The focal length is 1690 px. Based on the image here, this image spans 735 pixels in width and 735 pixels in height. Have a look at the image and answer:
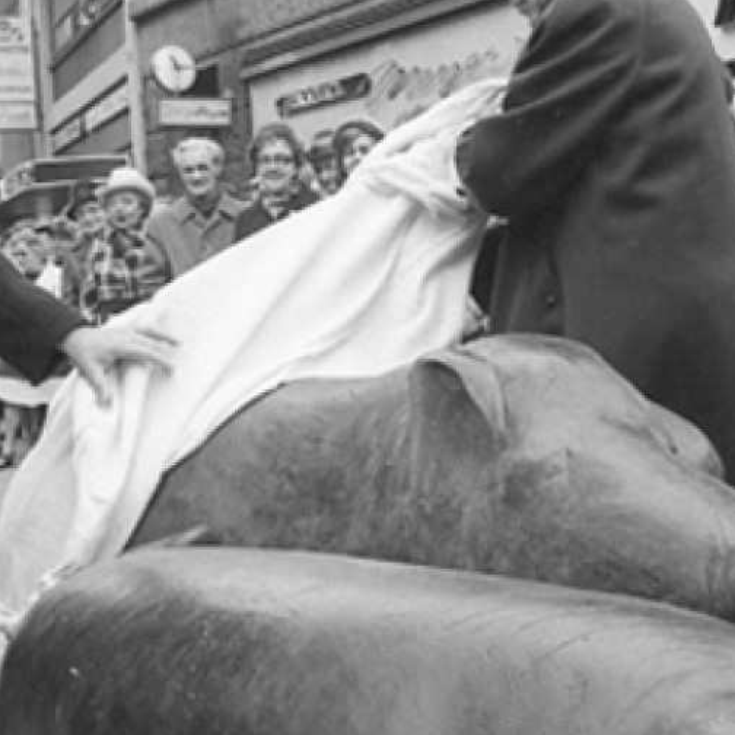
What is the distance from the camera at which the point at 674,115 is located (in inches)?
111

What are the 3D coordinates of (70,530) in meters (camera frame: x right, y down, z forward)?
(-0.47, 0.26, 2.67)

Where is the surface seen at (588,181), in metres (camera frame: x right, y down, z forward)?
(0.37, -0.31, 2.82)

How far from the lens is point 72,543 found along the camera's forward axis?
2611mm

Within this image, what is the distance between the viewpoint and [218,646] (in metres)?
1.93

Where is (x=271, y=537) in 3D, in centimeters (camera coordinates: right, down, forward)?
(-14, 25, 243)

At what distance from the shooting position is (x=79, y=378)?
9.21 ft

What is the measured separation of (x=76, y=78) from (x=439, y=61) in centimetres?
1456

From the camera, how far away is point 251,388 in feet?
8.54

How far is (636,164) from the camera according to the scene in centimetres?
280

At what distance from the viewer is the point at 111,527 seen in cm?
259

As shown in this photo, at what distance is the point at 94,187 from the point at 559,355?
13.9 metres

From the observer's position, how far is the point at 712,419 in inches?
116

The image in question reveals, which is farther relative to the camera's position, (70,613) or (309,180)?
(309,180)

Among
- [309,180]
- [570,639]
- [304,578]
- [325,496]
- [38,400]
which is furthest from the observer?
[38,400]

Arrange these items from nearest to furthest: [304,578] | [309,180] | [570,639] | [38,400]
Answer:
[570,639] < [304,578] < [309,180] < [38,400]

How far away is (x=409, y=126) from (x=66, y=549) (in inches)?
35.9

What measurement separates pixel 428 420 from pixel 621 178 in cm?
78

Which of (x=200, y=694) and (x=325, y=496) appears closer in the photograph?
(x=200, y=694)

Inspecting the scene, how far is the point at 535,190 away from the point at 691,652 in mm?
1270

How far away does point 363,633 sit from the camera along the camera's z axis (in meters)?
1.79

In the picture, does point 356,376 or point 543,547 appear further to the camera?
point 356,376

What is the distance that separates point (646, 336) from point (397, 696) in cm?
127
